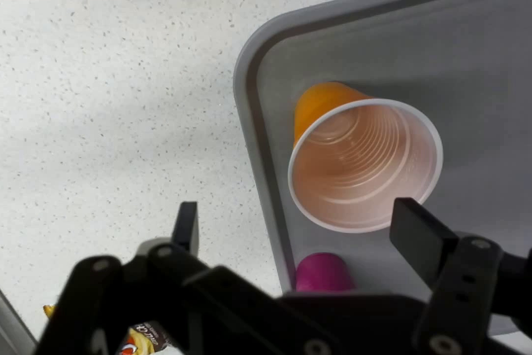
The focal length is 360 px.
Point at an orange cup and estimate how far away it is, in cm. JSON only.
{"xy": [364, 167], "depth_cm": 28.8}
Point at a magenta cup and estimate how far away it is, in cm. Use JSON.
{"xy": [323, 274], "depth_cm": 38.2}
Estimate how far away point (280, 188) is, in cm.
36.6
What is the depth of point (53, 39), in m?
0.313
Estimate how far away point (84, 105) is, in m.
0.340
